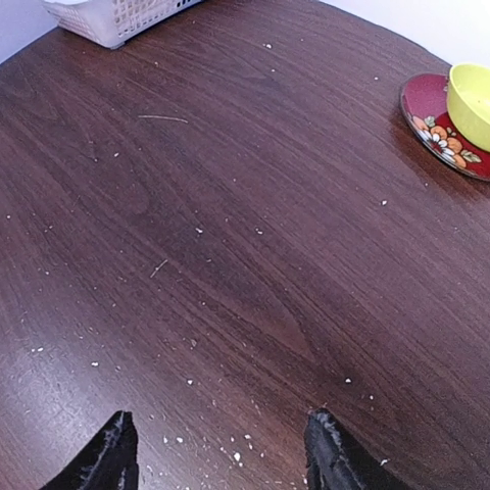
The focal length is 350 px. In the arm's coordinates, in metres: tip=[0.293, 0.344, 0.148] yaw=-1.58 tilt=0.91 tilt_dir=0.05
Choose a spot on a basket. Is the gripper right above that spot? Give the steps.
Basket: at (109, 22)
Going straight down, the gripper lands at: (236, 421)
Gap right in the image: about -0.137 m
Gap up in the image: about 0.421 m
Image right, in the arm's axes = (cos(yaw), sin(yaw)) = (cos(-1.58), sin(-1.58)) = (-0.009, -1.000)
Image up, in the arm's axes = (-sin(yaw), cos(yaw)) = (1.000, -0.009)
Move = gap right * image right + gap up * image up = -0.137 * (-0.009, -1.000) + 0.421 * (1.000, -0.009) = (0.422, 0.133) m
Goal = tip + move = (0.293, 0.344) + (0.422, 0.133) = (0.715, 0.477) m
Length of the move = sqrt(0.422^2 + 0.133^2) = 0.442 m
Lined up (within 0.02 m)? 0.442 >= 0.02, so no
